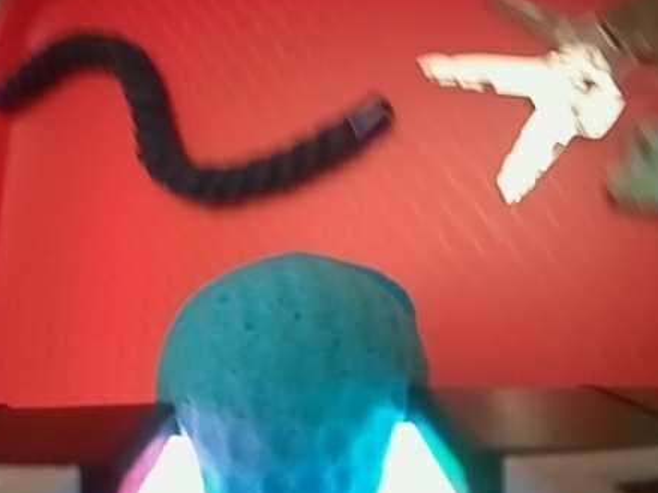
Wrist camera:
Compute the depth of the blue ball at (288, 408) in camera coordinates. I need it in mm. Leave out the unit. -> 75
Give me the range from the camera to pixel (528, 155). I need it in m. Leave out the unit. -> 0.179
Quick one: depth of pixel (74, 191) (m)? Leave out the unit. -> 0.228
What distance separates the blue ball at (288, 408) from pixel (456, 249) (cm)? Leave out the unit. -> 12.3
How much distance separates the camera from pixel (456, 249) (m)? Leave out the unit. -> 0.184
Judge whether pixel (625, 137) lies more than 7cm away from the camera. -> yes
